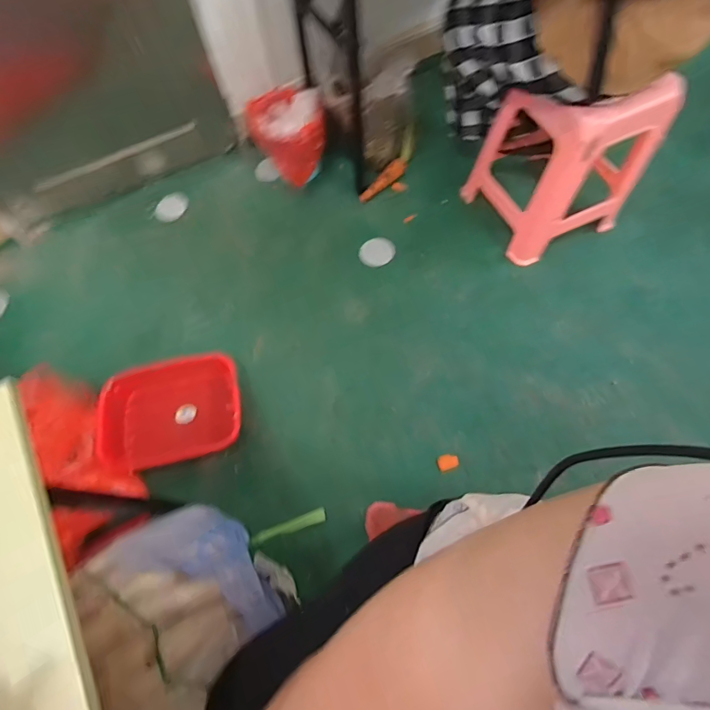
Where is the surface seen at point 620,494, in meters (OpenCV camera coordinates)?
(0.099, 0.052, 0.154)

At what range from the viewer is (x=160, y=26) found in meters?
1.138

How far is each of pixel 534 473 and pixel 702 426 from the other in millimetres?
459

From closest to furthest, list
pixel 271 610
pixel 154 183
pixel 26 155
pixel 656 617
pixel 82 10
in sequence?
pixel 656 617
pixel 271 610
pixel 82 10
pixel 26 155
pixel 154 183

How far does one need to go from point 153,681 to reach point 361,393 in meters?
0.792

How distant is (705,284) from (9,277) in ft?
7.272

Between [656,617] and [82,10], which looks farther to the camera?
[82,10]

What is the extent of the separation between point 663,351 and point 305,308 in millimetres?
1091

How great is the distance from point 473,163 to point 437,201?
0.530 feet

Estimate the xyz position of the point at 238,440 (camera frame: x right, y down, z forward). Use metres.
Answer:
(-0.331, 0.238, 1.131)

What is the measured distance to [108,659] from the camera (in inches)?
31.22

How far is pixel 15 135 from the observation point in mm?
1179

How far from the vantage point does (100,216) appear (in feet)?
4.621

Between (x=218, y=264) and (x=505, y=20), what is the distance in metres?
1.036

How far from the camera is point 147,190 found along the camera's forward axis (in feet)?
4.730

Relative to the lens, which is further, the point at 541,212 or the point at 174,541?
the point at 541,212

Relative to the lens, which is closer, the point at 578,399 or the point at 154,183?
the point at 578,399

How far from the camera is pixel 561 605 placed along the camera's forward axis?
145 mm

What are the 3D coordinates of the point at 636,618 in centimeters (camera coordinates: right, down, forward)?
(8.8, 8.3, 13.0)

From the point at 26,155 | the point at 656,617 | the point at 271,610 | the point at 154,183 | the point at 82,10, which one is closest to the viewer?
the point at 656,617

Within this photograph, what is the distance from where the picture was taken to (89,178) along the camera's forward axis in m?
1.359

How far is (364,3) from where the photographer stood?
3.644 ft

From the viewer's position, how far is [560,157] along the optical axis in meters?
1.042
